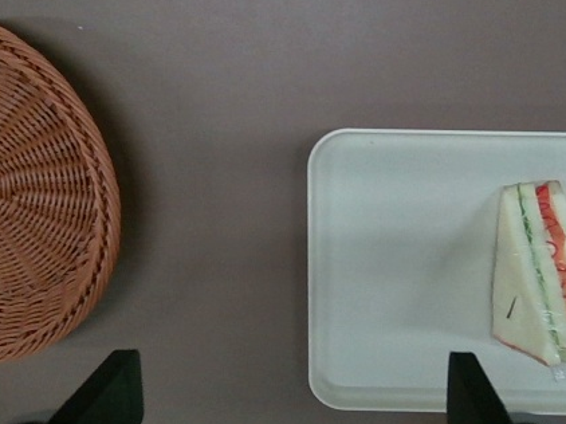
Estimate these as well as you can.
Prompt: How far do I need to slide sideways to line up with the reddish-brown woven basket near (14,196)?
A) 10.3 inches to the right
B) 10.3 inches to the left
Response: B

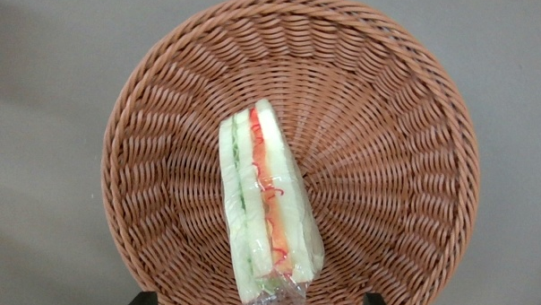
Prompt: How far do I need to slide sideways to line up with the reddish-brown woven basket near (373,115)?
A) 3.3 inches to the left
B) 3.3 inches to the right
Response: B

